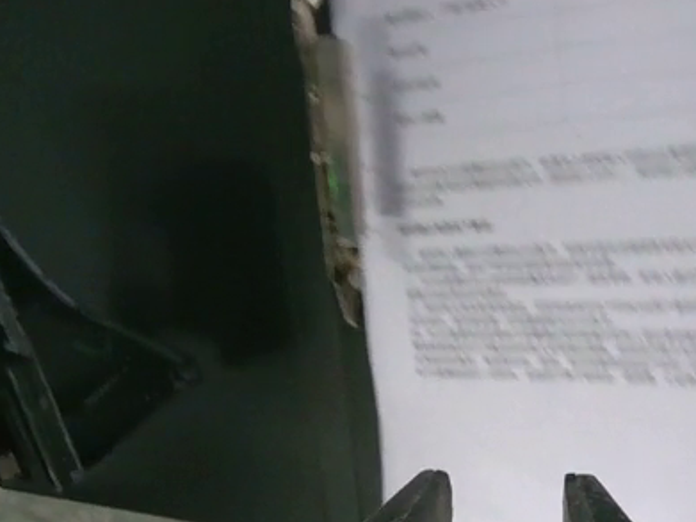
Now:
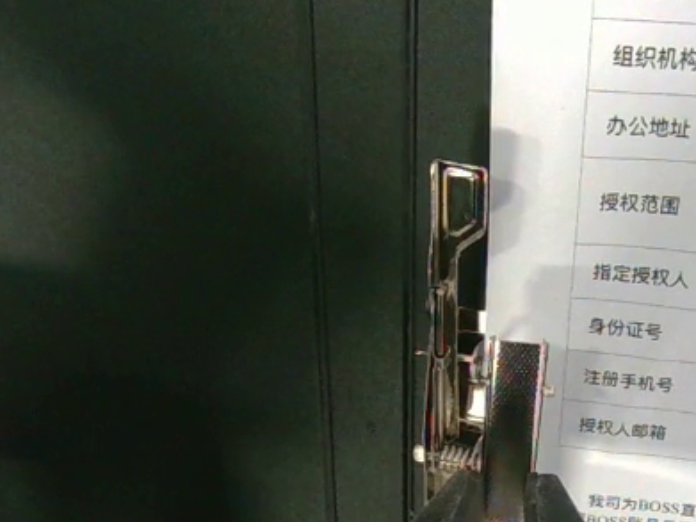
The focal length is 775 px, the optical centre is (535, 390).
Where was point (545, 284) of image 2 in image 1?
[366, 36]
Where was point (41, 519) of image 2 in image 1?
[143, 274]
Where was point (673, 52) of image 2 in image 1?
out of view
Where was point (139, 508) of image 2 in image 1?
[190, 252]
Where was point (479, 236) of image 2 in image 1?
[331, 15]
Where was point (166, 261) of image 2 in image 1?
[195, 76]
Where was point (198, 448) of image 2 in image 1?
[216, 197]
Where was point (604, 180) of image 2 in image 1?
out of view
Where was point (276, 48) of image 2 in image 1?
out of view
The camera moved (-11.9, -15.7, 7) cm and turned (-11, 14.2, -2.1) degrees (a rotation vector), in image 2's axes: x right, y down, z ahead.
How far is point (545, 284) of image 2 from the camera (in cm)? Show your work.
In image 1: (366, 36)
Lens distortion: small
Corrected for the turn = (366, 36) rotated by (11, -14.2, 2.1) degrees = (131, -224)
Shift in y = -224 − 284 = -508 px
Pixels from centre = -224 − 390 = -614 px
Depth = (focal length × move down − pixels from centre × move ahead) / shift = (775 × (-15.7) − (-614) × 7) / (-508) = (-12167.5 − (-4298)) / (-508) = -7869.5 / (-508) = 15.5 cm
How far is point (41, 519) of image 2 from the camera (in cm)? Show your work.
In image 1: (143, 274)
Lens distortion: small
Corrected for the turn = (143, 274) rotated by (11, -14.2, 2.1) degrees = (-165, 54)
Shift in y = 54 − 519 = -465 px
Pixels from centre = 54 − 390 = -336 px
Depth = (focal length × move down − pixels from centre × move ahead) / shift = (775 × (-15.7) − (-336) × 7) / (-465) = (-12167.5 − (-2352)) / (-465) = -9815.5 / (-465) = 21.1 cm
